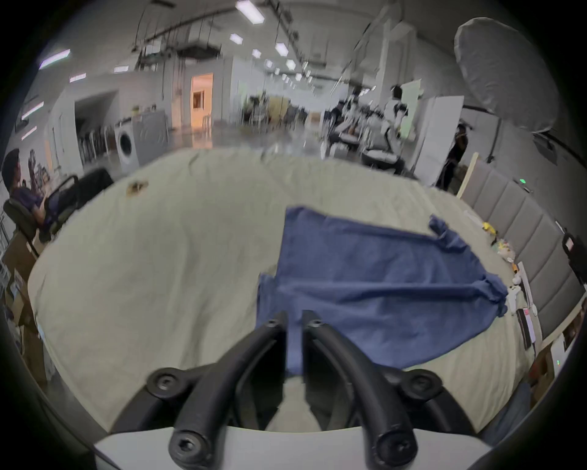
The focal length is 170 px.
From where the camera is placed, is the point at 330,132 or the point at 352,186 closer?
the point at 352,186

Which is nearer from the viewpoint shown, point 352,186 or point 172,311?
point 172,311

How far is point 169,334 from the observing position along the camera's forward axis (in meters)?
0.16

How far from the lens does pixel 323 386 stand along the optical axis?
6.3cm

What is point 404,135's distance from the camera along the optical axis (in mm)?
2665

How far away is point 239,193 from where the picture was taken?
44.9 cm

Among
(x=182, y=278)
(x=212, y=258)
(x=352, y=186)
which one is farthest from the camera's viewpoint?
(x=352, y=186)

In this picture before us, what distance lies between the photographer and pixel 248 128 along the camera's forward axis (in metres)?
4.70

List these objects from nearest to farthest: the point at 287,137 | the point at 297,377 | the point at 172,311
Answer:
the point at 297,377
the point at 172,311
the point at 287,137

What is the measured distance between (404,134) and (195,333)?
405.4 centimetres

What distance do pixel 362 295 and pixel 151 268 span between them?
0.35m

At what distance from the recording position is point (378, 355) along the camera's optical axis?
177mm

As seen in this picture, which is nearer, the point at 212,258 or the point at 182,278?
the point at 182,278

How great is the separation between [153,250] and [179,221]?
0.10 m

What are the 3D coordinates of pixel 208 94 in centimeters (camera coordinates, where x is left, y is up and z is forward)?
(312.6, 521.1, 450.5)

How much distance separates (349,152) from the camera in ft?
10.86

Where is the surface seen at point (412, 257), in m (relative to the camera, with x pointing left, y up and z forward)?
(-0.269, -0.050, 0.334)

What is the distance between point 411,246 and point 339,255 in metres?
0.21

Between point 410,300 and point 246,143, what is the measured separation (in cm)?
381.2

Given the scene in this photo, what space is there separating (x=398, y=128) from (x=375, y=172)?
7.024ft

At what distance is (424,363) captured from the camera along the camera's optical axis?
16.2 cm

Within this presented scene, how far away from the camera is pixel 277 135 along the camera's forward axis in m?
4.21

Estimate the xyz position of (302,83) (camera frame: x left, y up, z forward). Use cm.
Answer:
(-29.5, 539.9, 461.5)
